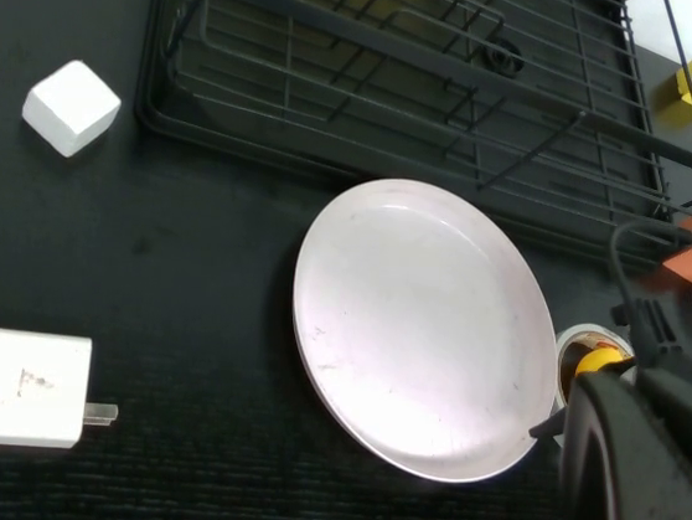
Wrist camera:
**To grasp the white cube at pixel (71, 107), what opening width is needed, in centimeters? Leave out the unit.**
4.7

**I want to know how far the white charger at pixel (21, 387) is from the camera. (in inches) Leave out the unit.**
13.4

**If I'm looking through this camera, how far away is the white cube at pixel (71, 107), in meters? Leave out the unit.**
0.413

